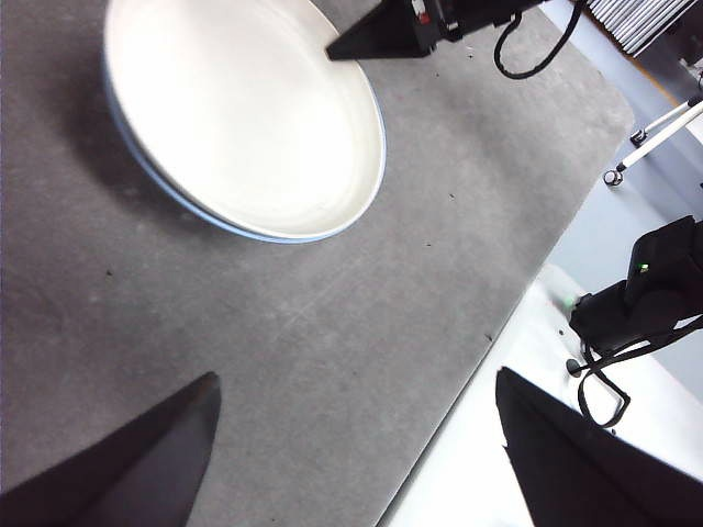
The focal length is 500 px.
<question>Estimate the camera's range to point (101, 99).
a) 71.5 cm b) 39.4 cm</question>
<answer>b)</answer>
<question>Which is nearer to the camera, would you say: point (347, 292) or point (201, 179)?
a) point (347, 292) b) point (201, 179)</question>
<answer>b)</answer>
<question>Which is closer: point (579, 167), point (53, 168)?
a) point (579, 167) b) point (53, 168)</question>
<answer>b)</answer>
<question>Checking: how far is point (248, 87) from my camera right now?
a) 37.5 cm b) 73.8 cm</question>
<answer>a)</answer>
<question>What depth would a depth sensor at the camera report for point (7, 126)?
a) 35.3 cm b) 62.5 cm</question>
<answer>a)</answer>
